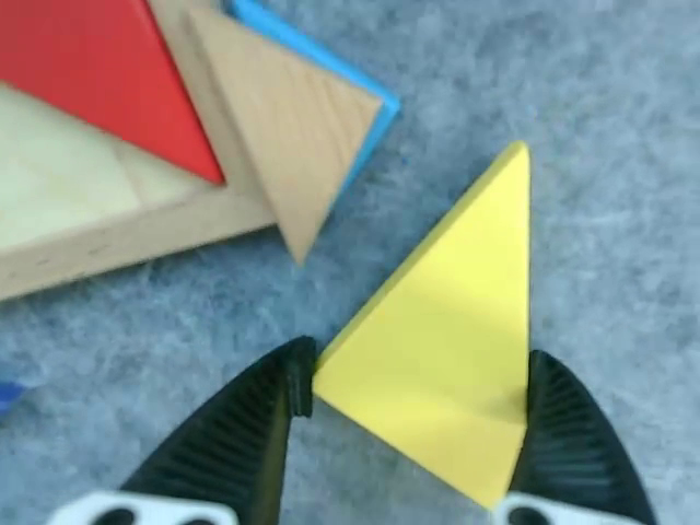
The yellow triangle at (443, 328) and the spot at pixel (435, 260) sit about 1.5 cm from each other.
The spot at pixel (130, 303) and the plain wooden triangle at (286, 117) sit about 6.3 cm from each other.
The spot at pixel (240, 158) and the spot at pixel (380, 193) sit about 3.0 cm from each other.
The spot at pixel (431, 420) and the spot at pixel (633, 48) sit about 8.6 cm from each other.
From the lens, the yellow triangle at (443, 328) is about 10.4 cm away.
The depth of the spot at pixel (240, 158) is 9.5 cm.
